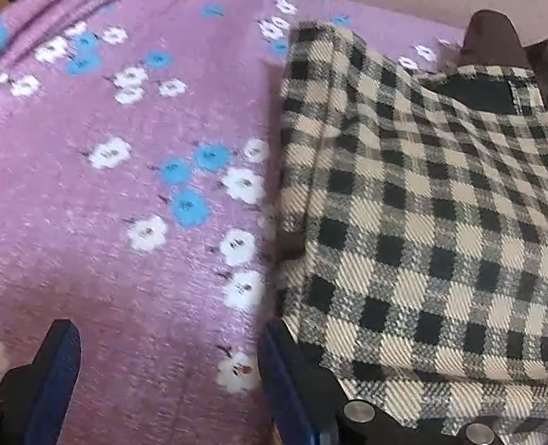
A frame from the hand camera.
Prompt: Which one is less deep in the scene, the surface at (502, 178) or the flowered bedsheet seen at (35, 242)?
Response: flowered bedsheet seen at (35, 242)

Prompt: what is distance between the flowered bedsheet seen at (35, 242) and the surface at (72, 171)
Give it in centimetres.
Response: 5.2

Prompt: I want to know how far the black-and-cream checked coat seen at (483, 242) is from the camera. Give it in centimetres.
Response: 18.8

